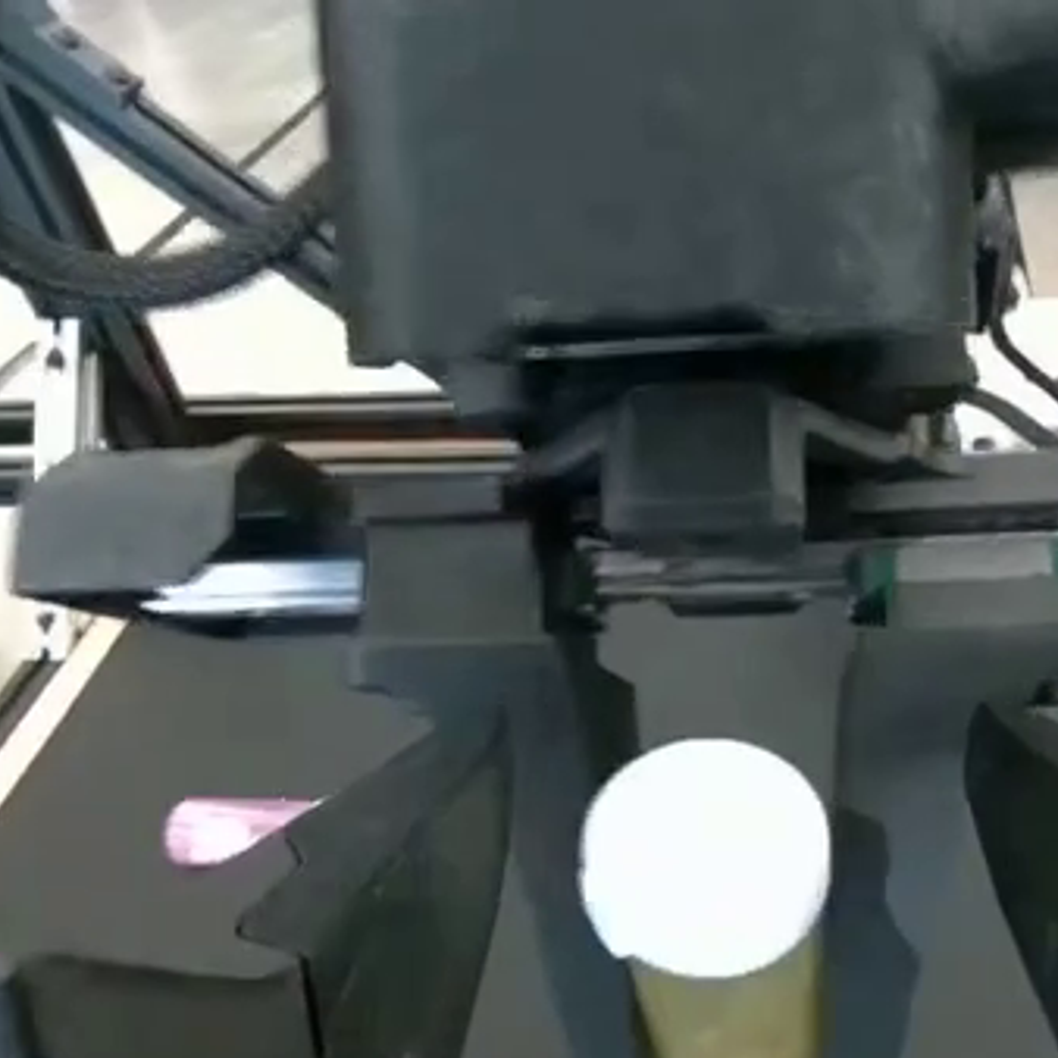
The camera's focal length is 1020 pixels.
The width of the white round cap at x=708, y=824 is 27 mm.
